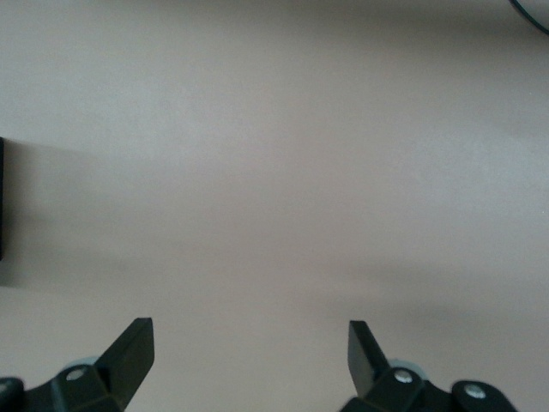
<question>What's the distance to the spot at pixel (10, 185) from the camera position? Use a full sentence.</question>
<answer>The range from the camera to the spot at pixel (10, 185) is 22.3 in.</answer>
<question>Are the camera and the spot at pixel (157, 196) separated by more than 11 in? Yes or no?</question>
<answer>Yes</answer>
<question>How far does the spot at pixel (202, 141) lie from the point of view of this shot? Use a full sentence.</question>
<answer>The z-distance from the camera to the spot at pixel (202, 141) is 21.7 in.</answer>
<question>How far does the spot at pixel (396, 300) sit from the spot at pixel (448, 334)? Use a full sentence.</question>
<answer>In the real scene, the spot at pixel (448, 334) and the spot at pixel (396, 300) are separated by 4.2 in, point to point.</answer>
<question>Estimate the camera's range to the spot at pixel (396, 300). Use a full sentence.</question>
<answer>The estimated depth of the spot at pixel (396, 300) from the camera is 22.1 in.</answer>
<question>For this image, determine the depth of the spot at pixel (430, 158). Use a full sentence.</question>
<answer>The spot at pixel (430, 158) is at a depth of 21.3 in.</answer>
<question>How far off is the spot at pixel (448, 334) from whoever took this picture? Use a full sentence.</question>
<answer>The camera's distance to the spot at pixel (448, 334) comes out to 22.1 in.</answer>
